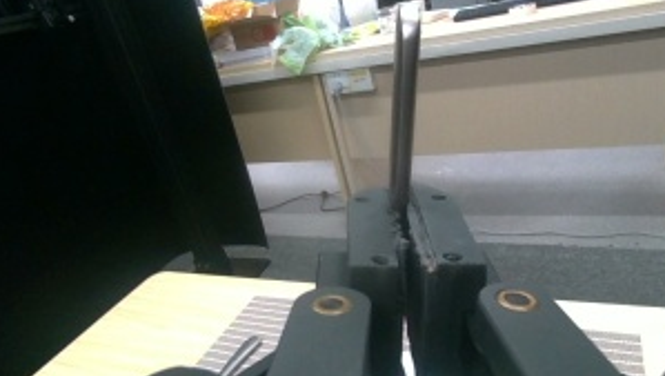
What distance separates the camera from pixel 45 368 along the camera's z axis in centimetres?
61.7

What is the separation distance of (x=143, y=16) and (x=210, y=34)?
476 mm

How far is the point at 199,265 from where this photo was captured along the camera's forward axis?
184.8 centimetres

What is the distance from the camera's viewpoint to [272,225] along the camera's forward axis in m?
2.233

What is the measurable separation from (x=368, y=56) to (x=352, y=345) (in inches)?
64.16

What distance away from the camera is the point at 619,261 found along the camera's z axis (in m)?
1.484

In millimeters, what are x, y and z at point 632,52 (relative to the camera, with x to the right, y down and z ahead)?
(851, -385, 1328)

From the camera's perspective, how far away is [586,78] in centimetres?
140.9

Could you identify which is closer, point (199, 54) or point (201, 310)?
point (201, 310)

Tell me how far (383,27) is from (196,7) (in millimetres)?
650

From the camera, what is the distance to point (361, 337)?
0.205ft

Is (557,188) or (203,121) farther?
(557,188)

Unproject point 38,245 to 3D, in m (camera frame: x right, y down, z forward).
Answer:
(-0.839, 0.166, 1.410)

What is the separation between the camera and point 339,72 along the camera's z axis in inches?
66.56

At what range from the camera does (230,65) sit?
1.903 meters

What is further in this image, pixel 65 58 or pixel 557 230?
pixel 557 230

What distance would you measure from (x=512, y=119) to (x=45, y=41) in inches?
56.21

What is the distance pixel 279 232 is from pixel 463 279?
2.104 m

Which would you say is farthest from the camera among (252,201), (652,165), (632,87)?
(652,165)

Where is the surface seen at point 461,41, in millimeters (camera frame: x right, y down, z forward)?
(401, -454, 1480)

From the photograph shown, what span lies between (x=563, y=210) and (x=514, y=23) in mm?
790

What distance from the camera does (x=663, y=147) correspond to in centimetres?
204.9

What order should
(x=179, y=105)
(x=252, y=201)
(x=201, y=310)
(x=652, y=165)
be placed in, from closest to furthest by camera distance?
(x=201, y=310) → (x=179, y=105) → (x=252, y=201) → (x=652, y=165)
